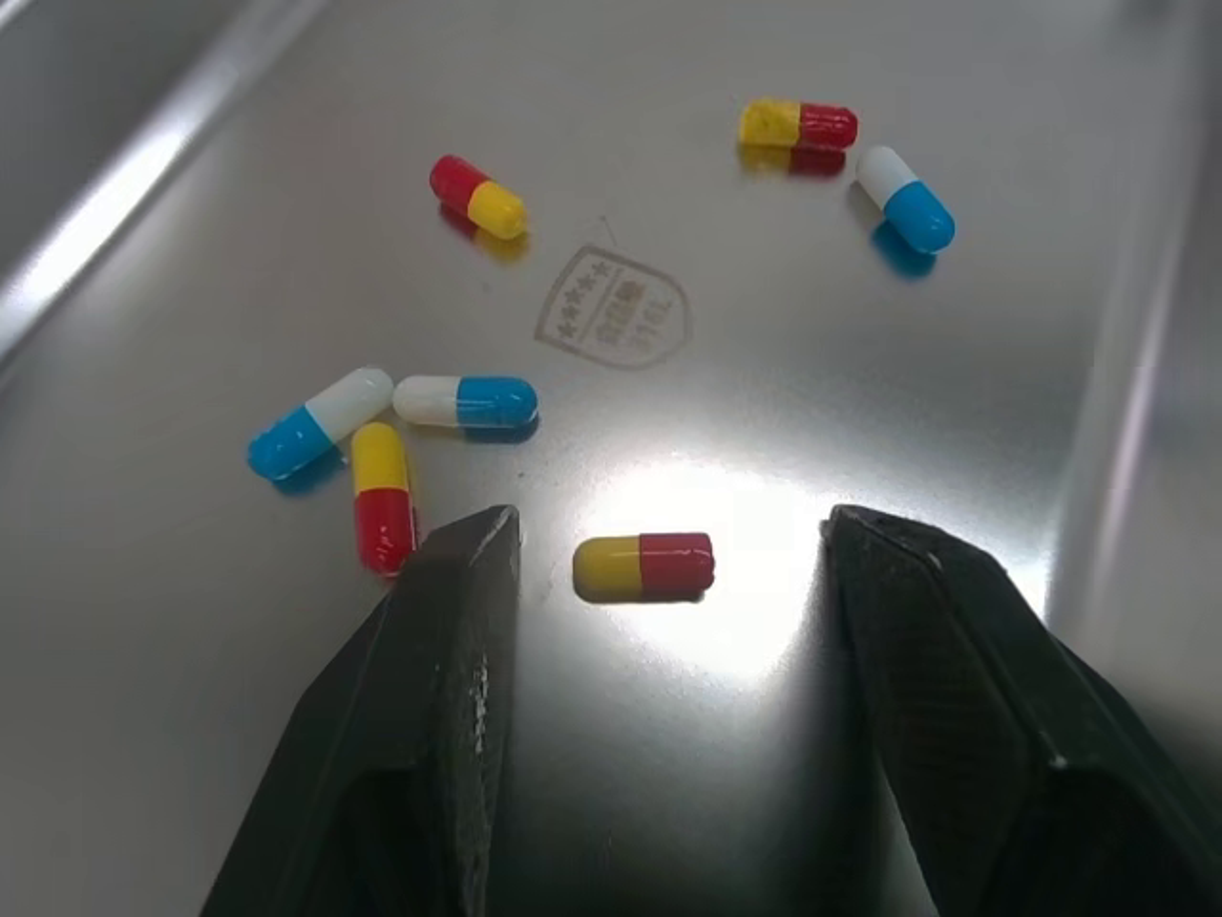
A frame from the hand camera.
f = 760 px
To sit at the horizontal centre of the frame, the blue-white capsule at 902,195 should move left.
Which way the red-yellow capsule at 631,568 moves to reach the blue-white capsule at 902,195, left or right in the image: right.
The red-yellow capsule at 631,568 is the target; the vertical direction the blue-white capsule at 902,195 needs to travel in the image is down.
